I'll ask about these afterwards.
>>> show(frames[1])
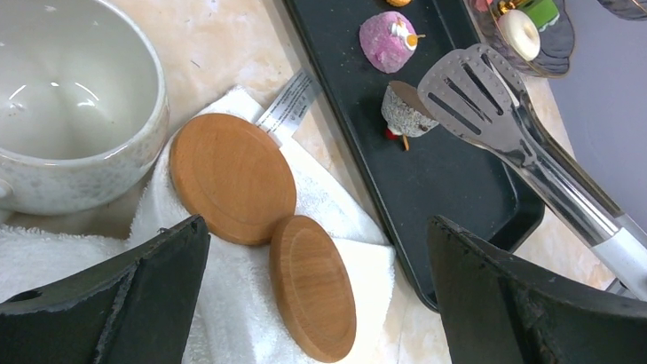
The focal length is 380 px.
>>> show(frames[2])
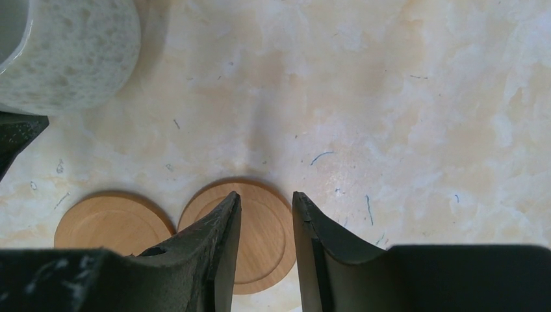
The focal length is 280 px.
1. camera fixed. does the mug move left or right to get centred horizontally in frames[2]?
right
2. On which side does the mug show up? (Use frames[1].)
left
